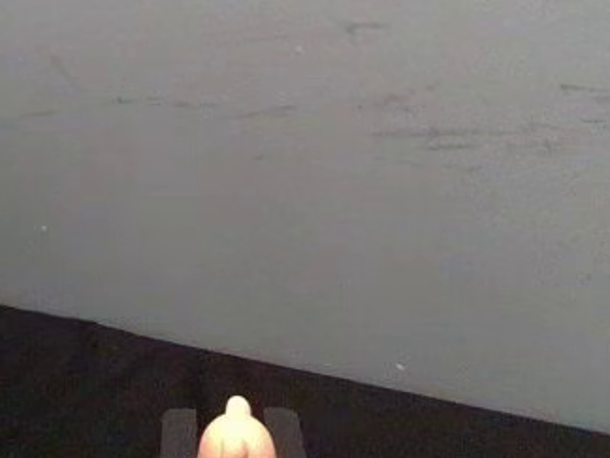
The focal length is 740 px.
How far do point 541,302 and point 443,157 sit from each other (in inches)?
3.65

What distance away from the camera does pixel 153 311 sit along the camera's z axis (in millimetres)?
550

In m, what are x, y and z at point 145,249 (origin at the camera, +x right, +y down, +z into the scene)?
(-0.116, 0.015, 0.531)

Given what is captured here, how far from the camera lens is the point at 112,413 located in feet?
1.490

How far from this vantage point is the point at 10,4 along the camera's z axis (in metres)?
0.504

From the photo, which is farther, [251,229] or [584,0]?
[251,229]

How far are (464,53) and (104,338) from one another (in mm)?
327

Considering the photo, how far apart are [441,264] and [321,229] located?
2.92 inches

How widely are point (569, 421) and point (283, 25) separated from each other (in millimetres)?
272

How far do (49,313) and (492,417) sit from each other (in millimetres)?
360

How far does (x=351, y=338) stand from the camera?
0.480 meters

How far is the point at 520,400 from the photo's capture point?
0.445 meters

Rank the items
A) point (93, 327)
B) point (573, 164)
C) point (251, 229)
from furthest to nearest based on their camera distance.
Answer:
point (93, 327) > point (251, 229) > point (573, 164)

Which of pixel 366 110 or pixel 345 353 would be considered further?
pixel 345 353

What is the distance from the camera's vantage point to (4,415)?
1.504ft

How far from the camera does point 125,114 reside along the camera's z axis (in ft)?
1.627

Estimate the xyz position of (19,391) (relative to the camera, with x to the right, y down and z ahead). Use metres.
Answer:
(-0.192, 0.110, 0.483)

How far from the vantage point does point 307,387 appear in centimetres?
46.7

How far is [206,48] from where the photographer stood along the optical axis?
45.0 centimetres

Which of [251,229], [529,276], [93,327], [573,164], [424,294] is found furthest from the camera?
[93,327]

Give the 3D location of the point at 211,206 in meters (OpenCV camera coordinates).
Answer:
(-0.062, -0.015, 0.491)

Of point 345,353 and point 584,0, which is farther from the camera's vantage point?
point 345,353

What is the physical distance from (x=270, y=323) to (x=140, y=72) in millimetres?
189
